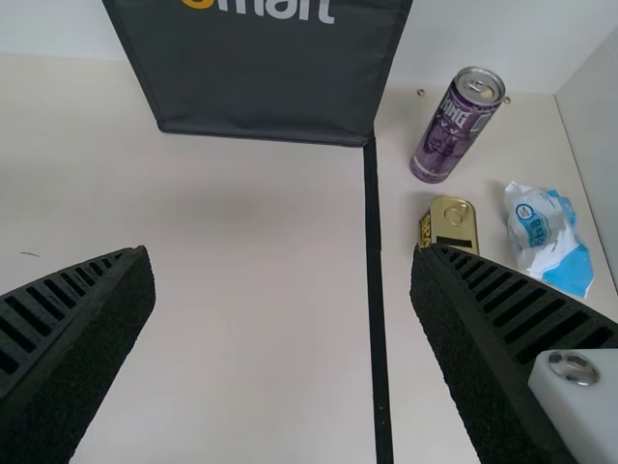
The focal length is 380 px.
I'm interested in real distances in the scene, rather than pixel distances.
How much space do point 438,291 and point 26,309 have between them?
0.305ft

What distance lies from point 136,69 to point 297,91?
0.19 m

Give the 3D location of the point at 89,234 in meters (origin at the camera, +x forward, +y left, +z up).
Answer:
(0.455, 0.266, -0.003)

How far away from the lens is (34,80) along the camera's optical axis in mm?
549

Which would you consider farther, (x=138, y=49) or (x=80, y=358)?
(x=138, y=49)

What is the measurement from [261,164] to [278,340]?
234 millimetres

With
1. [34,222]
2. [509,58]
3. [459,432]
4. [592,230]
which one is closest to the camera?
[459,432]

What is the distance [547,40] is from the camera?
0.54 metres

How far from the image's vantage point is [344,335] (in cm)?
42.6

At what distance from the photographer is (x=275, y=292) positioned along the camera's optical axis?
44.2 centimetres

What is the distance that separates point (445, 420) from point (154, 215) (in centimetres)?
41.0

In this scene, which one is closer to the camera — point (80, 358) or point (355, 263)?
point (80, 358)

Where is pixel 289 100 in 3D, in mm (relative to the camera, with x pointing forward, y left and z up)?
(473, 26, 164)

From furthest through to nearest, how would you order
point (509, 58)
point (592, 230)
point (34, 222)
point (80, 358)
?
point (509, 58) → point (592, 230) → point (34, 222) → point (80, 358)

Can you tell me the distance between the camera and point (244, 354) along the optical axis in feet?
1.34

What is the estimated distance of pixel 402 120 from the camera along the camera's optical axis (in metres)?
0.57

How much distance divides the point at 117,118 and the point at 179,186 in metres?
0.15

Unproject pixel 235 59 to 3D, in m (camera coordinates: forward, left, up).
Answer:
(0.420, 0.083, 0.191)

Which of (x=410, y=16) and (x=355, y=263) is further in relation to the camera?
(x=410, y=16)

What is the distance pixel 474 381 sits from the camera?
74mm

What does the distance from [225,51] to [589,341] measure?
0.43 m

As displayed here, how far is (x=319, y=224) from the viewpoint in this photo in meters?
0.48

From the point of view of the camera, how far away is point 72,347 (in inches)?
2.84
